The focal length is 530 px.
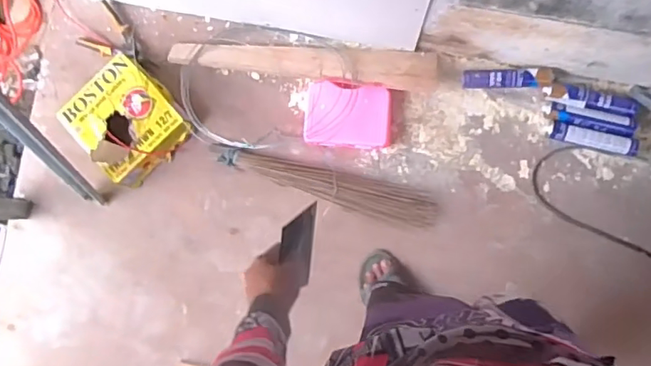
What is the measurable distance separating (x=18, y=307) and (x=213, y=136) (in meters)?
0.73

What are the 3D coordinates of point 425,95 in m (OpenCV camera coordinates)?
(0.259, -0.226, 1.384)

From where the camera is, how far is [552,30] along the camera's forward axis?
43.47 inches

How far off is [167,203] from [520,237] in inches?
37.18

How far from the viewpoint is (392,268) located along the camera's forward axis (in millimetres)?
1393

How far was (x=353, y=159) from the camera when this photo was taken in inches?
56.31

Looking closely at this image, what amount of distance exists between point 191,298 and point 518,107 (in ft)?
3.27

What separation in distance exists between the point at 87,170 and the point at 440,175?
0.95 metres

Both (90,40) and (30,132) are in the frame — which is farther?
(90,40)

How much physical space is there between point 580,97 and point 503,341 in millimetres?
1016

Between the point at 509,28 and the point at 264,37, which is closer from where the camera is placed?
the point at 509,28

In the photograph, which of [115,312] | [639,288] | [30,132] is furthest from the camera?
[115,312]

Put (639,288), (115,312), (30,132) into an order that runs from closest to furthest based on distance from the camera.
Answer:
(30,132) < (639,288) < (115,312)

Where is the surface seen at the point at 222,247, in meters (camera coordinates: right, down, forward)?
(-0.278, 0.174, 1.442)

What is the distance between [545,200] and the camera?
1377 mm

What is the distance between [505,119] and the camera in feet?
4.50

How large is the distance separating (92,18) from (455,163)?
108.6 centimetres

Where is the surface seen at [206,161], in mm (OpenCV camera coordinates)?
(-320, -59, 1444)

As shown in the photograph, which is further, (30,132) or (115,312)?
(115,312)

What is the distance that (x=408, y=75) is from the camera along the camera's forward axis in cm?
137.4

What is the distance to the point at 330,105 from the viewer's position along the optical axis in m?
1.37

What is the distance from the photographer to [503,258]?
4.518 ft

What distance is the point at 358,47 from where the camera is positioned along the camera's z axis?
4.533ft
